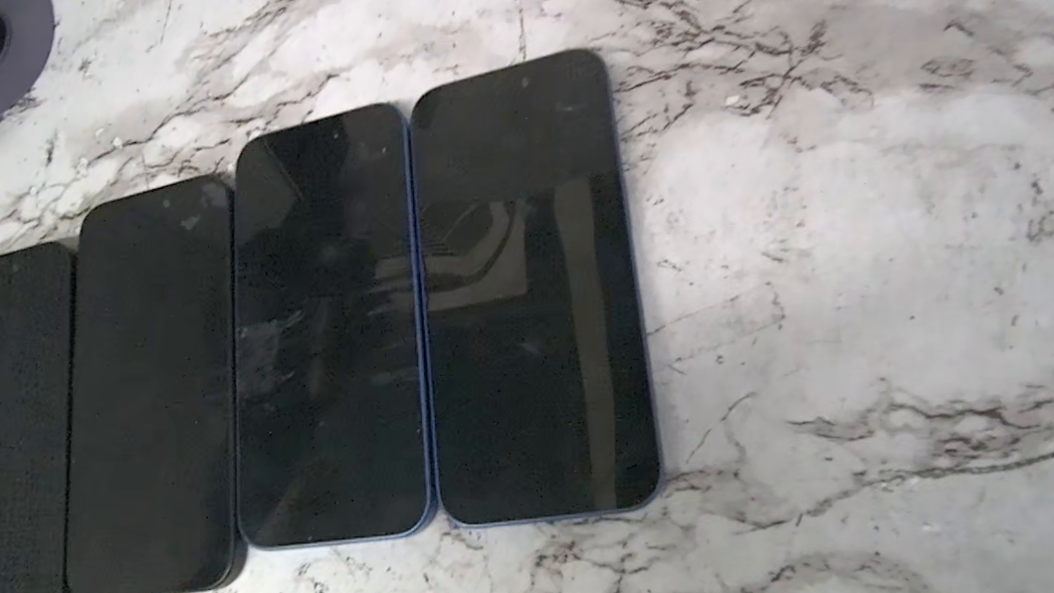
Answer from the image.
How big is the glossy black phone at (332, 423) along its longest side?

roughly 0.145 m

